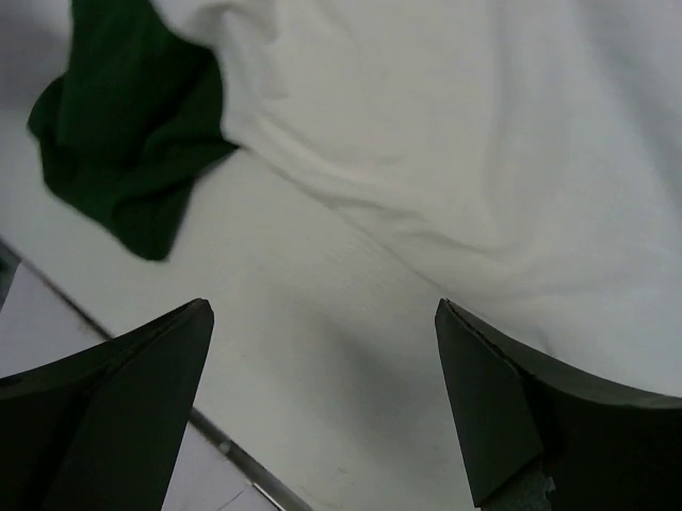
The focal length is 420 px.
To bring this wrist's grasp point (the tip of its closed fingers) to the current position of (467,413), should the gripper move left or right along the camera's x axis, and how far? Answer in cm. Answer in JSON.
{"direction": "right", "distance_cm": 4.1}

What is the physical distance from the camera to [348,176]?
269mm

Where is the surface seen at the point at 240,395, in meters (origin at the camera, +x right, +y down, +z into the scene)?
(-0.078, 0.103, 0.321)

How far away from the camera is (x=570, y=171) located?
0.748 feet

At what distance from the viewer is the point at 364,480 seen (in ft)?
0.96

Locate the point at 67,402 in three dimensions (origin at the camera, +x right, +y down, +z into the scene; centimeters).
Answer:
(-4.7, 2.4, 7.0)

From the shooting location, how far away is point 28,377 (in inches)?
3.06

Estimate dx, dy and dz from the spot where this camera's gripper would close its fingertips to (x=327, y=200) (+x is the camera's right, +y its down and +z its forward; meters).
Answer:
(-0.003, -0.057, 0.126)

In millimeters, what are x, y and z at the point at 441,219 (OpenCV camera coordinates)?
(61, -26, 254)

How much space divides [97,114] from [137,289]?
13.6 cm

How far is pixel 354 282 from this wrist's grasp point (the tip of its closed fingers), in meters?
0.13

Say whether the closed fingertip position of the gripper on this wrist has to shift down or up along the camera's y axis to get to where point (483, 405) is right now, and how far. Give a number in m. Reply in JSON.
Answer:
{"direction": "down", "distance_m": 0.019}

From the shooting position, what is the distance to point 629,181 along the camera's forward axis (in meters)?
0.22

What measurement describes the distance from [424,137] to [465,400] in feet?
0.58

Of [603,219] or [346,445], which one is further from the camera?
[346,445]

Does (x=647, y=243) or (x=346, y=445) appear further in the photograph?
(x=346, y=445)

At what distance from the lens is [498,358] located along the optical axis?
9.2cm

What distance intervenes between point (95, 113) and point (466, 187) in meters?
0.26

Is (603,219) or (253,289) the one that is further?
(253,289)

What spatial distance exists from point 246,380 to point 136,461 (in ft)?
0.75

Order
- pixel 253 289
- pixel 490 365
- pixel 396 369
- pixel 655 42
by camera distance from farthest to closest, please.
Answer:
pixel 253 289
pixel 396 369
pixel 655 42
pixel 490 365

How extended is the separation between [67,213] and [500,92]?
0.35 meters

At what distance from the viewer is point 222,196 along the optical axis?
0.30 m

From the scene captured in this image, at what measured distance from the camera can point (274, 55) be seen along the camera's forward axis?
0.898 ft

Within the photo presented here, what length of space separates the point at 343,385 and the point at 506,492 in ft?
0.69

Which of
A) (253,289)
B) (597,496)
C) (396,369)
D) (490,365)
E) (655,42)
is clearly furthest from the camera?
(253,289)

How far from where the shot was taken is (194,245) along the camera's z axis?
316 mm
